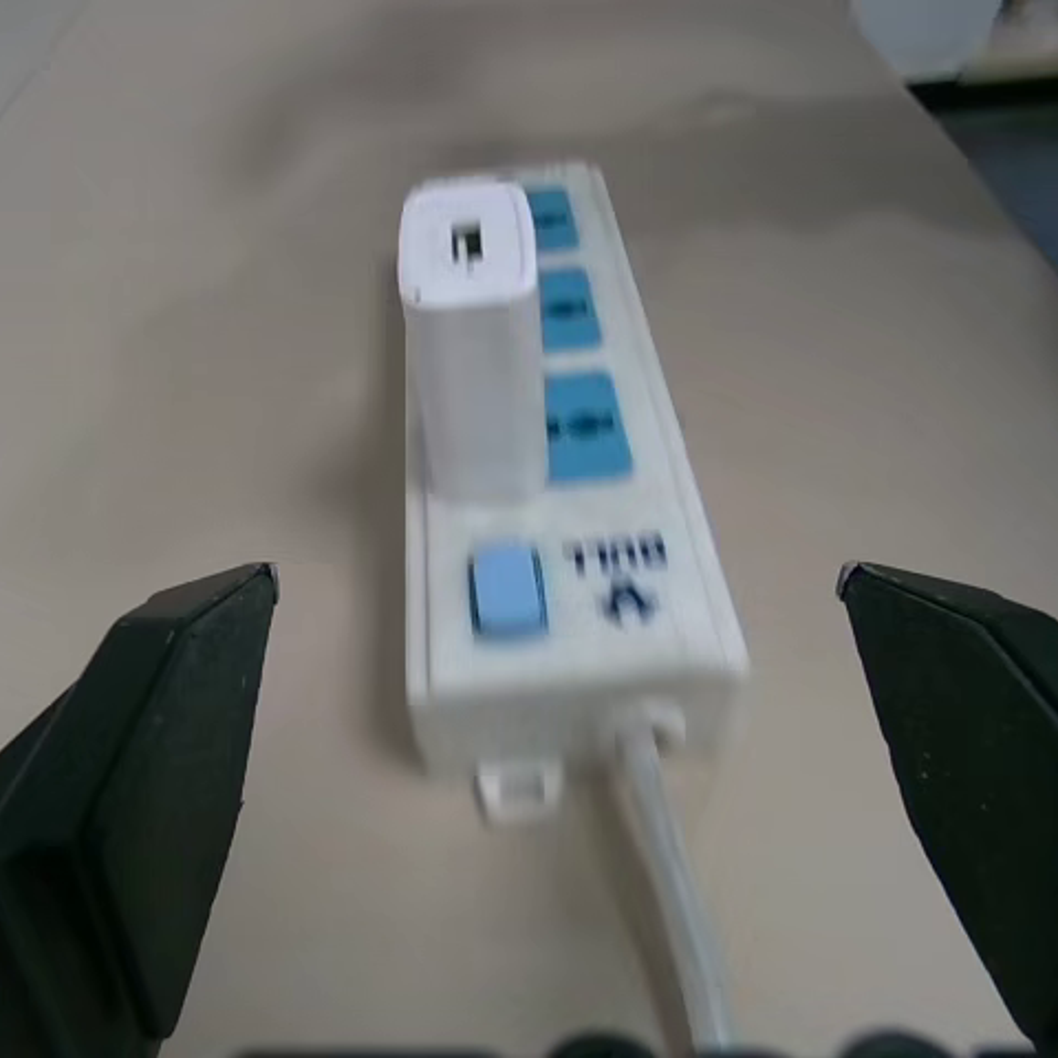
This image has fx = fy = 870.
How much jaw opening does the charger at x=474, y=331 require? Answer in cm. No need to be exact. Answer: Around 2 cm, I'd say.
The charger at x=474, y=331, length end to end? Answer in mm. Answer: Maybe 56 mm.
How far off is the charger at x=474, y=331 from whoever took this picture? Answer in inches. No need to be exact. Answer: I'd estimate 5 in.
